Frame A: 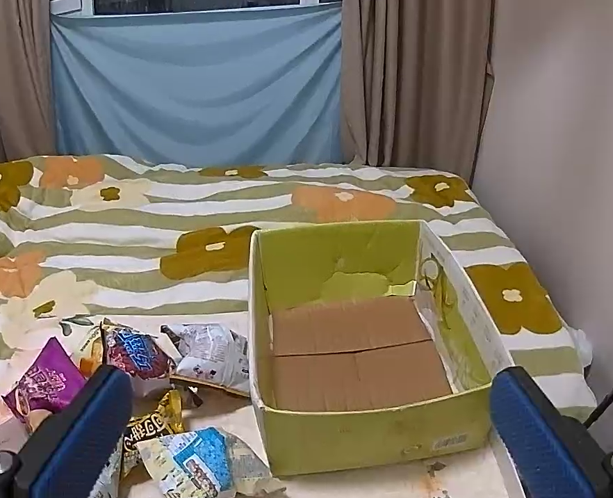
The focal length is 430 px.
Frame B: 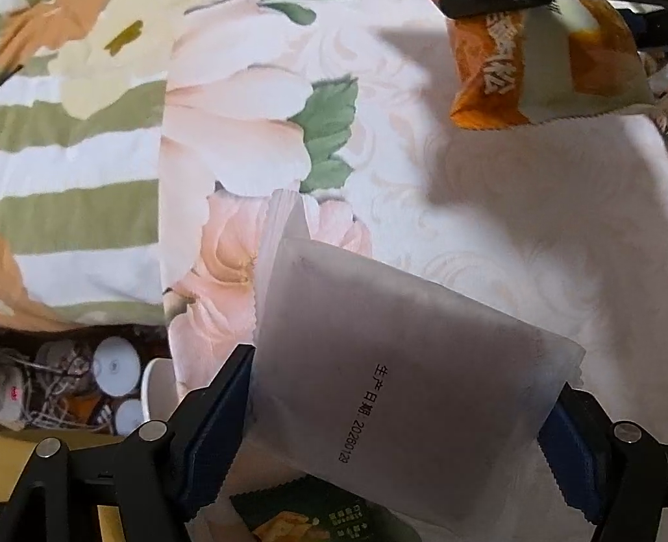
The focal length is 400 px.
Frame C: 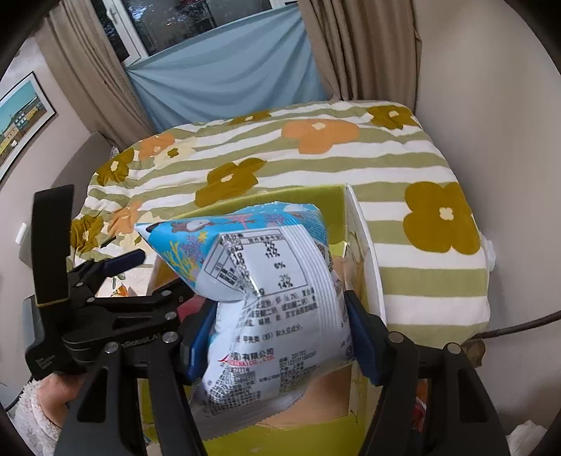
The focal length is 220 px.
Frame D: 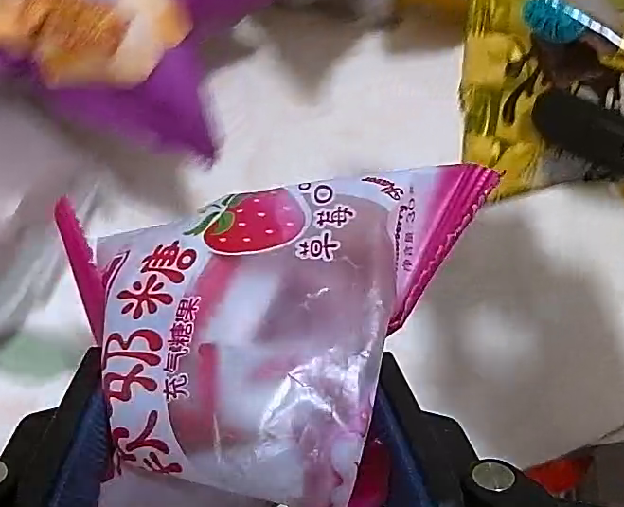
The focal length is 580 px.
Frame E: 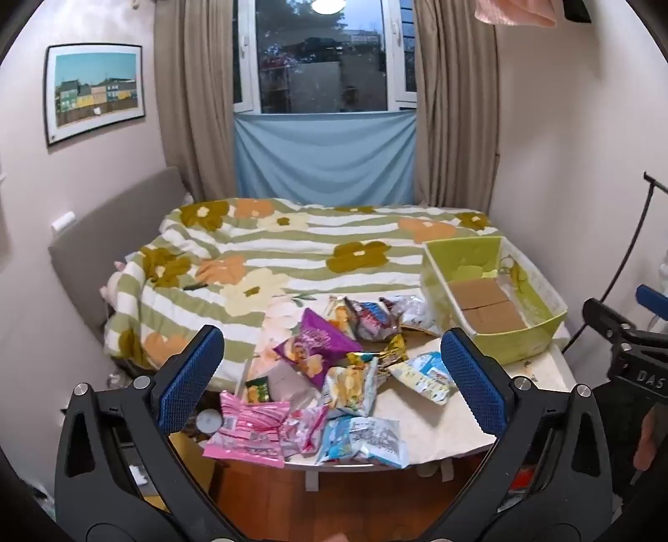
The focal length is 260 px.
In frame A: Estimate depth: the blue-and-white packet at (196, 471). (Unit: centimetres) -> ~32.6cm.
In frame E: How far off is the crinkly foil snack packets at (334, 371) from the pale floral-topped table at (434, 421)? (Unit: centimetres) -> ~20.3cm.
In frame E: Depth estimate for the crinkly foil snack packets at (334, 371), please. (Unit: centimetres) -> ~40.0cm.
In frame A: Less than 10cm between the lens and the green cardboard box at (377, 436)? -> No.
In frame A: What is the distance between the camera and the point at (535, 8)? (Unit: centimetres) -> ~101.9cm.
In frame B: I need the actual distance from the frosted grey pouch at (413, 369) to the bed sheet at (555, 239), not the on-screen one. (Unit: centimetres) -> ~12.7cm.
